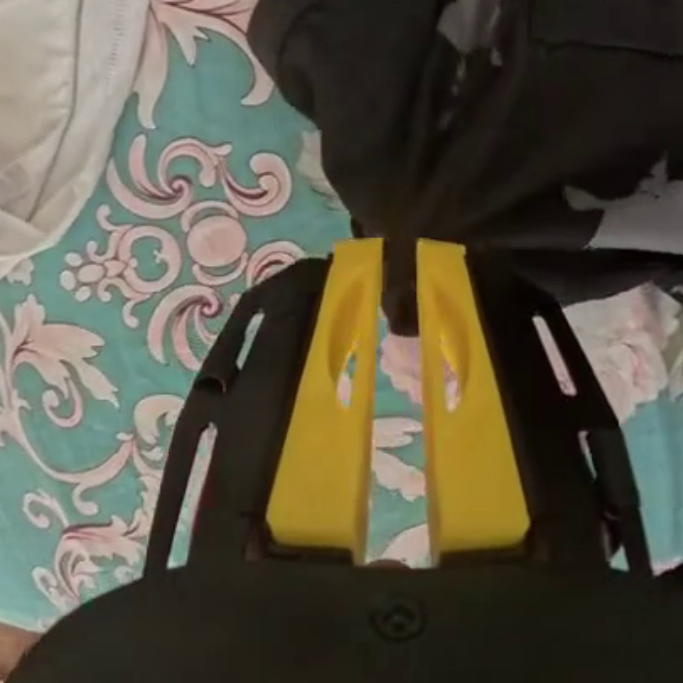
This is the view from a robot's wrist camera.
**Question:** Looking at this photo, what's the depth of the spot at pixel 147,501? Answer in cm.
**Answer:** about 30.3 cm

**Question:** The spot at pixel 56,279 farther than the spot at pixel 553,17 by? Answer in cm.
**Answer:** about 8.1 cm

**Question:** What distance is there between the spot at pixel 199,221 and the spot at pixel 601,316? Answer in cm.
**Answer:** about 22.5 cm

